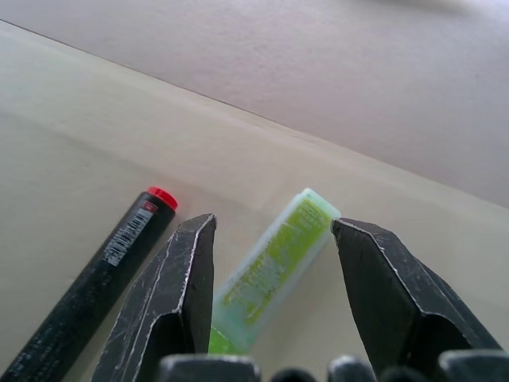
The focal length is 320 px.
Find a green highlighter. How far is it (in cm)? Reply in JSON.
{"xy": [248, 300], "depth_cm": 12.7}
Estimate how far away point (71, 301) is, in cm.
12.4
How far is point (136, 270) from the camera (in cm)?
14.0
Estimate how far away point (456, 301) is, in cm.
6.1
